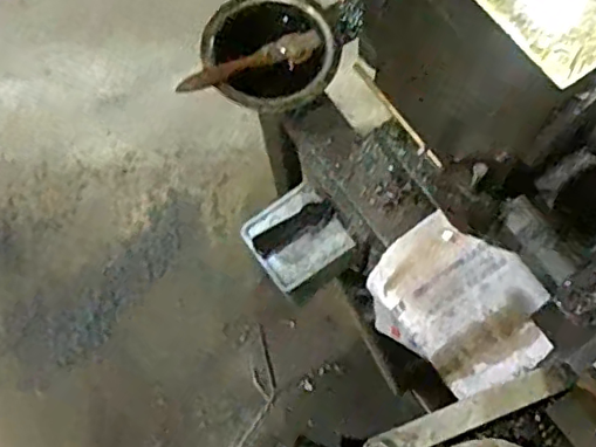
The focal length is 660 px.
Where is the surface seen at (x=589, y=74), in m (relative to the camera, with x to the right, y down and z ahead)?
(0.156, -0.080, 0.348)

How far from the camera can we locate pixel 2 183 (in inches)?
57.05

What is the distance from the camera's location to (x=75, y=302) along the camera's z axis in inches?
54.85

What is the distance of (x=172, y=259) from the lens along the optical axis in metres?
1.412

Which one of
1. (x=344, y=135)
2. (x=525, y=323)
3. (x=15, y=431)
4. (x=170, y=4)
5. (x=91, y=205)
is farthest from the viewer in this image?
(x=170, y=4)

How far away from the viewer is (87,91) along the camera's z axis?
59.95 inches

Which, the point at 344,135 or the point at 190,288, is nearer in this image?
the point at 344,135

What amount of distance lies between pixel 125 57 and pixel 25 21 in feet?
0.801

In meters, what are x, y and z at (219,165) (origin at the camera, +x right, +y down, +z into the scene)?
(-0.171, -0.127, 1.436)

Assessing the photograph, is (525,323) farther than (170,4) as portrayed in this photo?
No

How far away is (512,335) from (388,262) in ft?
0.441

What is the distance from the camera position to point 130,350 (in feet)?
4.447

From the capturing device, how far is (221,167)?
1.435m

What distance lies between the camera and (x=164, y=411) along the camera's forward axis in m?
1.320

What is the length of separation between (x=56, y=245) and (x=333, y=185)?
3.078 feet

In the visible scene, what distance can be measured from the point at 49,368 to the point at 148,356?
205 mm

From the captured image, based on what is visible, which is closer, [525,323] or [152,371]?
[525,323]

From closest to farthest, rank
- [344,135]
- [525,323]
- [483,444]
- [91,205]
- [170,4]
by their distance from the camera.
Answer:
[483,444], [525,323], [344,135], [91,205], [170,4]

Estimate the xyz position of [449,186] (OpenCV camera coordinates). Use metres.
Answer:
(0.123, -0.030, 0.533)

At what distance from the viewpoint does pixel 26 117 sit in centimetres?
149.2

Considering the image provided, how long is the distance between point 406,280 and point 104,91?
43.73 inches

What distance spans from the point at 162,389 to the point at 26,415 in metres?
0.272

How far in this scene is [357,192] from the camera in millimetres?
666
